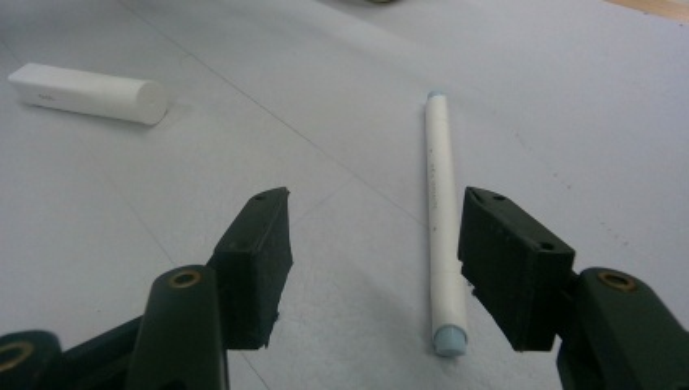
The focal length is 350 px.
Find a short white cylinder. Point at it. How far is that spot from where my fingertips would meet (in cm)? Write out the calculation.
Where the fingertips would meet: pixel (371, 215), depth ≈ 11.2 cm
Short white cylinder: pixel (86, 91), depth ≈ 19.5 cm
Forward = object depth - fingertip depth = 19.5 - 11.2 = 8.3 cm
Right of the fingertips ≈ -15.2 cm
Down from the fingertips ≈ -6.4 cm
Distance = sqrt(forward^2 + right^2 + down^2) = sqrt(8.3^2 + (-15.2)^2 + (-6.4)^2) = 18.5 cm
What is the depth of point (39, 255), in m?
0.155
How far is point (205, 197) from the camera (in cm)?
17.4
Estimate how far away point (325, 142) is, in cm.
19.8
